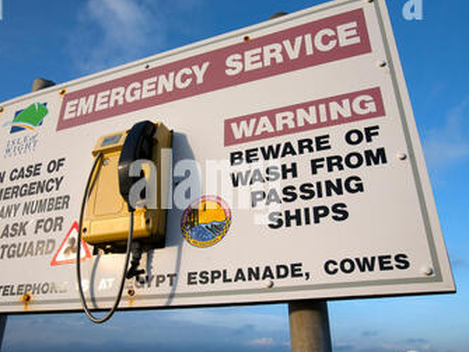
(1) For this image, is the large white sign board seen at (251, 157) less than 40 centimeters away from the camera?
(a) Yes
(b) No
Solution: (b) No
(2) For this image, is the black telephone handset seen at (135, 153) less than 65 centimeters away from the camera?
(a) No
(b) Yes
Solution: (a) No
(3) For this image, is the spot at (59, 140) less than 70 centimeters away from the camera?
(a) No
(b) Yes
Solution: (a) No
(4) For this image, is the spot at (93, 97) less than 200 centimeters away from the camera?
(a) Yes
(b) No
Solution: (a) Yes
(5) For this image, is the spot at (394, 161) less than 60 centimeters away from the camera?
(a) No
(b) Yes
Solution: (a) No
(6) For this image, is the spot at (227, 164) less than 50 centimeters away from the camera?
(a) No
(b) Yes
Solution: (a) No
